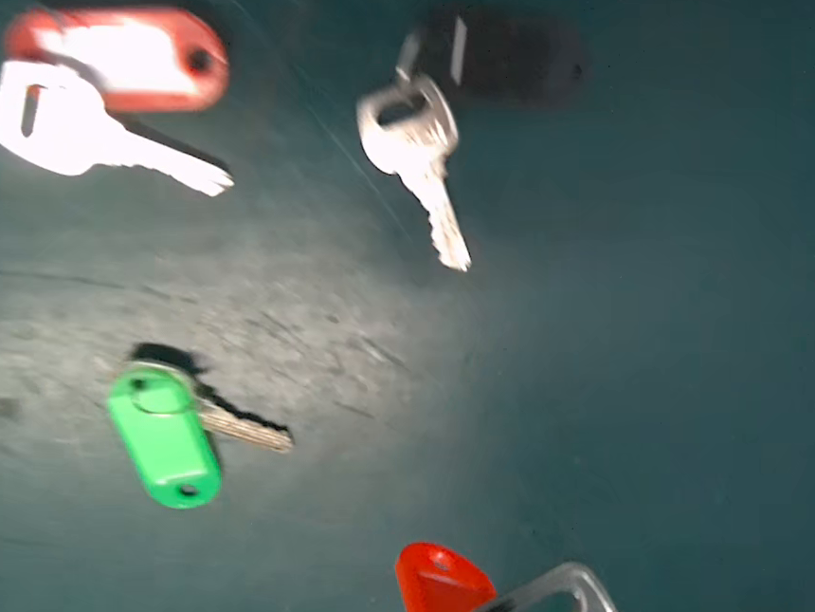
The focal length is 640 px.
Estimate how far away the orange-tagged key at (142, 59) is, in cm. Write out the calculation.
Actual span ≈ 4.5 cm
Edges: (37, 61), (227, 58)
Apparent span = √((227 - 37)² + (61 - 58)²) = 190 px
Distance = focal length · actual span / apparent span = 640 · 4.5 / 190 = 15.2 cm
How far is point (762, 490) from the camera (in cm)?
25.0
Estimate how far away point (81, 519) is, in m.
0.199
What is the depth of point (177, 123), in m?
0.168
